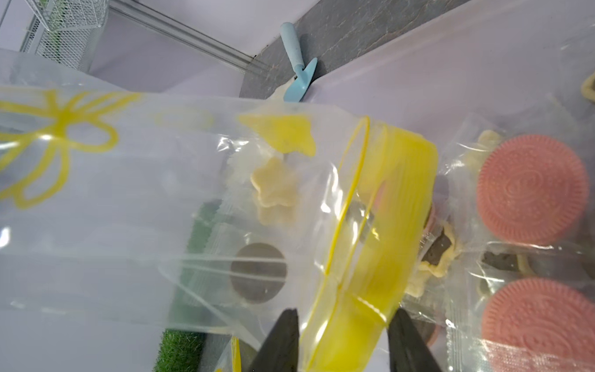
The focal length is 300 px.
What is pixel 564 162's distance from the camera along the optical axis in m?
0.11

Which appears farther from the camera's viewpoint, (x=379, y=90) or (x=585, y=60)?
(x=379, y=90)

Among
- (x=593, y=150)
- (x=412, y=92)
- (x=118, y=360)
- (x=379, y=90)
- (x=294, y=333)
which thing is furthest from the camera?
(x=118, y=360)

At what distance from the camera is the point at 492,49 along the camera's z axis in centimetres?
16.4

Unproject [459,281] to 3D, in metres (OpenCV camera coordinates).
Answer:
(0.091, 0.050, 0.160)

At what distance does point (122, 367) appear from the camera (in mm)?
727

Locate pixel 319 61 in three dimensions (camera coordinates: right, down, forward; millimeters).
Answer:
(32, -160, 393)

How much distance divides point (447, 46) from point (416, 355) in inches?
7.79

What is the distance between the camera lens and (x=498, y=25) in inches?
6.41

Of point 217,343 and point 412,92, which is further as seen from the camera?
point 217,343

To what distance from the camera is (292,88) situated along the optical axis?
0.42 meters

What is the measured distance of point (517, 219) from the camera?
0.12 m

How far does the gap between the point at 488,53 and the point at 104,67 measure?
2.494 ft

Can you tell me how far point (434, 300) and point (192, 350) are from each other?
476 millimetres

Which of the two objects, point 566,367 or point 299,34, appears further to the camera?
point 299,34

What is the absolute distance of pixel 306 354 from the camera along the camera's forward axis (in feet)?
0.36

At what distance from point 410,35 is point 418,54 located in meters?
0.02

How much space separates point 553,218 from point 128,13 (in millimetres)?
824

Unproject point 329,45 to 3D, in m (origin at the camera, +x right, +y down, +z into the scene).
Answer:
(0.044, -0.173, 0.375)

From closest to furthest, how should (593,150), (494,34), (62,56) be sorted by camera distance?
1. (593,150)
2. (494,34)
3. (62,56)

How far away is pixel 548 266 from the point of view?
118mm

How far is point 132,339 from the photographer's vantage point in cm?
73.1

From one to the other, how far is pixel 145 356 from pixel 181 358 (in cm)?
27.8
